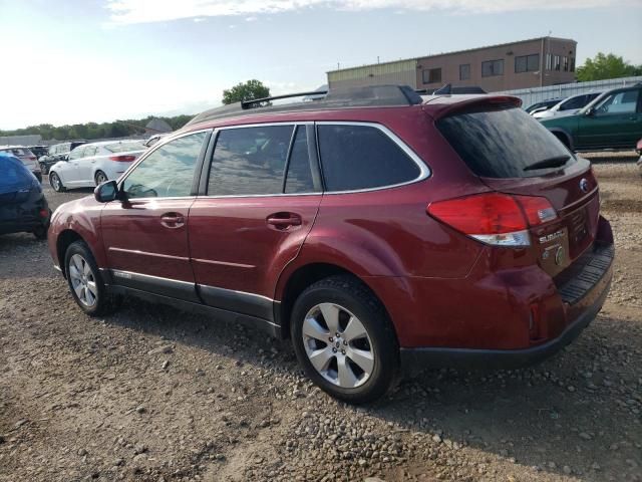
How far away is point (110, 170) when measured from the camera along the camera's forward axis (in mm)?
14516

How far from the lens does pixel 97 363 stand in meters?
4.10

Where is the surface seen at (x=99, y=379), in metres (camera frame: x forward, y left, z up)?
(3.84, 1.62, -1.01)

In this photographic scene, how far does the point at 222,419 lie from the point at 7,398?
5.52 feet

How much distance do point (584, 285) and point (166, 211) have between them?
2878mm

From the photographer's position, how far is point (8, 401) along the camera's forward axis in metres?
3.64

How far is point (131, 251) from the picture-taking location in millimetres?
4355

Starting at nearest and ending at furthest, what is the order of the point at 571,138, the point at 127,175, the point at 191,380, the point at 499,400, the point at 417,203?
the point at 417,203, the point at 499,400, the point at 191,380, the point at 127,175, the point at 571,138

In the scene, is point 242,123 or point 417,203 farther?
point 242,123

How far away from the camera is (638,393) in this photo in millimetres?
3059

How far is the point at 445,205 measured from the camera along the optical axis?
258 centimetres

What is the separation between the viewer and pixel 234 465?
2.76 metres

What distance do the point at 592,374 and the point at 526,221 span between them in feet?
4.63

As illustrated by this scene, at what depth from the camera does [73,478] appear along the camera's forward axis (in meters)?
2.77

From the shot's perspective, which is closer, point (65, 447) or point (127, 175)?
point (65, 447)

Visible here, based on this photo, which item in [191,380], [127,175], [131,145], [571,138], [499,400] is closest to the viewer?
[499,400]

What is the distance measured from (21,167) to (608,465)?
9.21 metres

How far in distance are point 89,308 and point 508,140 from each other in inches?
161

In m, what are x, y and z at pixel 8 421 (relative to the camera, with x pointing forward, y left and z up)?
(3.38, 2.02, -1.16)

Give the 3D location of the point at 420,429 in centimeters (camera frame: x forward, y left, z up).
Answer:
(293, -56, -105)

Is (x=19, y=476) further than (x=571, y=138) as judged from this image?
No

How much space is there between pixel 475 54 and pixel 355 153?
60384 millimetres

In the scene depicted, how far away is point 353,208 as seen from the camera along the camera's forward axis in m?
2.89
